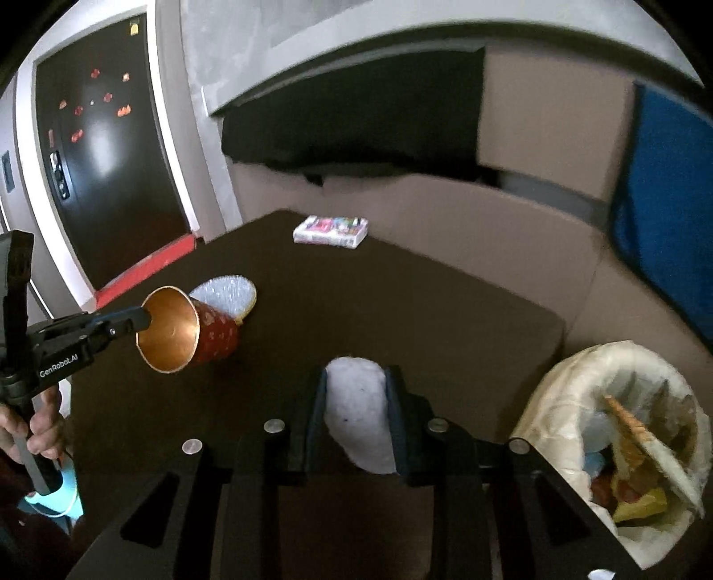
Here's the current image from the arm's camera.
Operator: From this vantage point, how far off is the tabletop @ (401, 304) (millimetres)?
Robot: 295 millimetres
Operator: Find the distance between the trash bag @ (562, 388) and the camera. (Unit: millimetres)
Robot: 165 millimetres
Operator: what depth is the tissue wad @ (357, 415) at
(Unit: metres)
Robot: 0.106 metres
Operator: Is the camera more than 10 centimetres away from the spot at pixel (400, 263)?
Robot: yes
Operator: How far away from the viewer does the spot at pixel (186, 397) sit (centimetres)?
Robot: 21.9 centimetres
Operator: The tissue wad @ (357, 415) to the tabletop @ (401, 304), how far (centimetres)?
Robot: 20.0 centimetres
